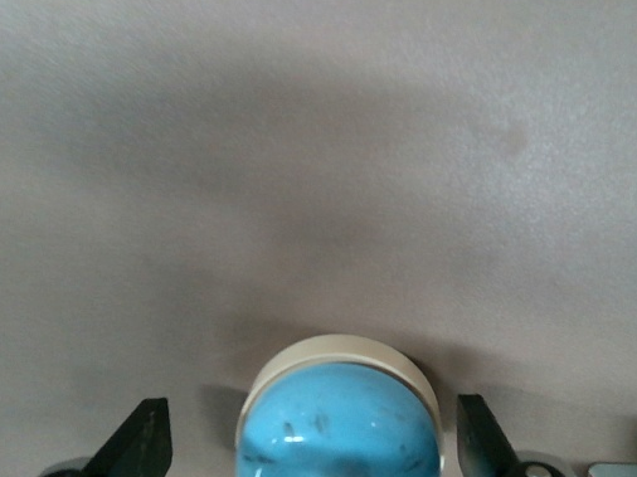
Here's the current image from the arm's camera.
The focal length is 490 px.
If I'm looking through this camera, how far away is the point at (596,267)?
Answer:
140 millimetres
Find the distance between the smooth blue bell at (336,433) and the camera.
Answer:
124 millimetres
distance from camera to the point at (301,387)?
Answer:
133 millimetres
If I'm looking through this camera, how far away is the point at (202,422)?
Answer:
164 millimetres
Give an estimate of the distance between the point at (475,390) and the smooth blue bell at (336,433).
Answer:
53 millimetres
